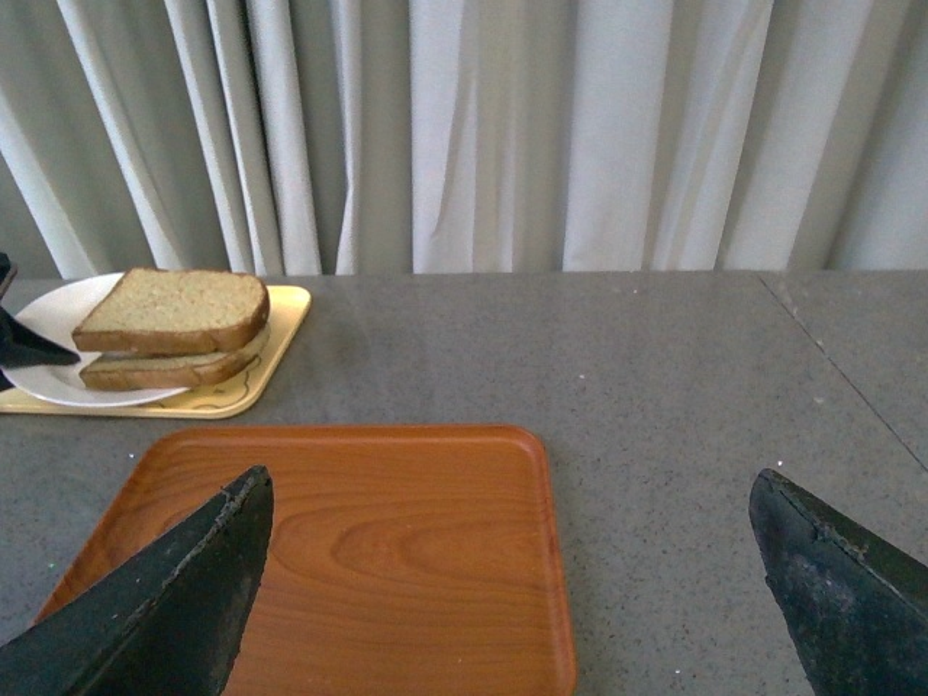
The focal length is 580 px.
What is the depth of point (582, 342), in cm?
57.3
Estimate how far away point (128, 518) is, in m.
0.40
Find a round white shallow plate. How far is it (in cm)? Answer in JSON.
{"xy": [60, 311], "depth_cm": 59.7}
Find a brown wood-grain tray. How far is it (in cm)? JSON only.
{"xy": [413, 579], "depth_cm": 35.4}
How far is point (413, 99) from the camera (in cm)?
58.6
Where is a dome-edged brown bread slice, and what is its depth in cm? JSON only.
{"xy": [155, 312], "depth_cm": 49.7}
